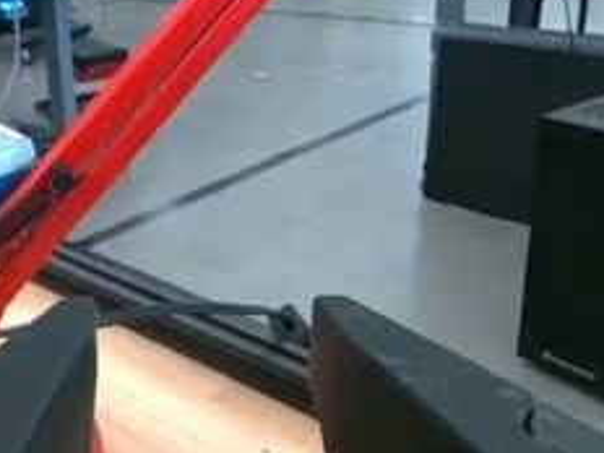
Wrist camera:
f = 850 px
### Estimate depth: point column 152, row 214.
8.6 ft

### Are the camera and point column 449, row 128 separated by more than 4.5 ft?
yes

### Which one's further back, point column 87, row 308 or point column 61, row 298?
point column 61, row 298

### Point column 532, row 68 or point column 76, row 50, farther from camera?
point column 76, row 50

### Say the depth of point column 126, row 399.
1.3 ft

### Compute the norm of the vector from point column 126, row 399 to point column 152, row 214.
7.4 ft

